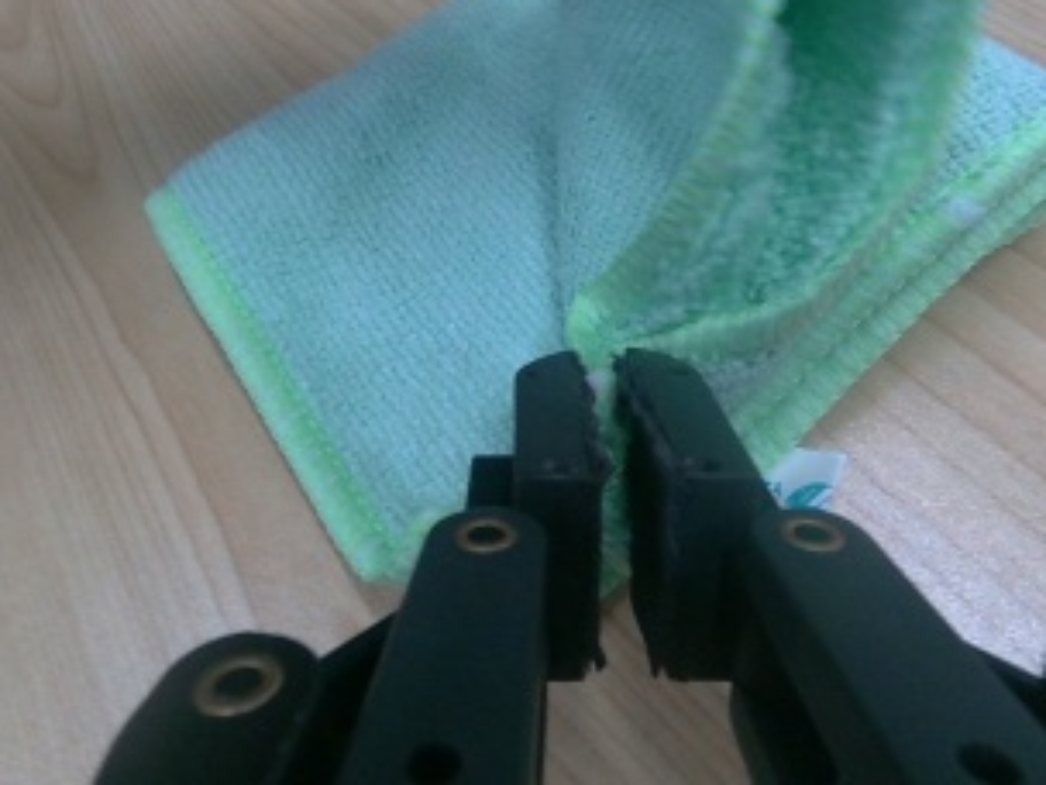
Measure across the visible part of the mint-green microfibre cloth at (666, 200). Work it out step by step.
Real span ≈ 10.9 cm
Edges: (274, 432), (980, 16)
Span in the image = √((980 − 274)² + (432 − 16)²) = 819 px
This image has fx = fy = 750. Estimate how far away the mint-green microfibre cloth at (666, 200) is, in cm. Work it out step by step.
Depth = focal length × real span / span in the image = 750 × 10.9 / 819 = 10.0 cm
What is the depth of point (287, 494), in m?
0.13
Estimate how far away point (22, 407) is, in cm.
15.7
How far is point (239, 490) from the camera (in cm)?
13.5
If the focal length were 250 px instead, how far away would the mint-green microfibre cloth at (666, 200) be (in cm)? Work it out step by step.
Depth = focal length × real span / span in the image = 250 × 10.9 / 819 = 3.3 cm
